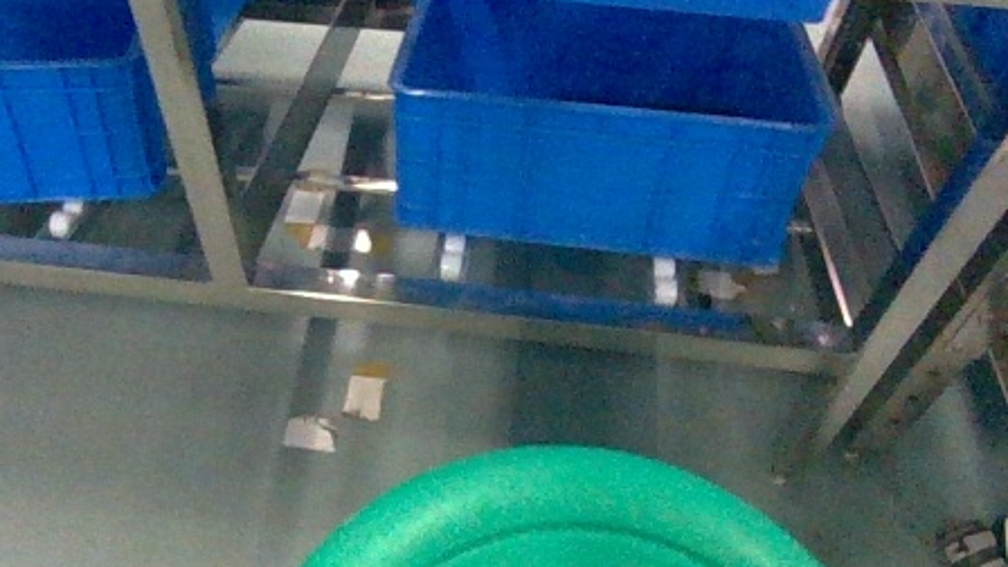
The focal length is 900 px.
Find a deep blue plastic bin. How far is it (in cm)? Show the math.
Position in the image: (516, 122)
Endpoints: (398, 110), (819, 148)
Apparent span = sqrt((819 - 398)**2 + (148 - 110)**2) = 423 px
Physical span ~ 41.0 cm
Distance = focal length * physical span / apparent span = 900 * 41.0 / 423 = 87.2 cm
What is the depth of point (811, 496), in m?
1.108
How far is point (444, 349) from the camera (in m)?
1.249
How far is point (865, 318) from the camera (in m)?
0.884
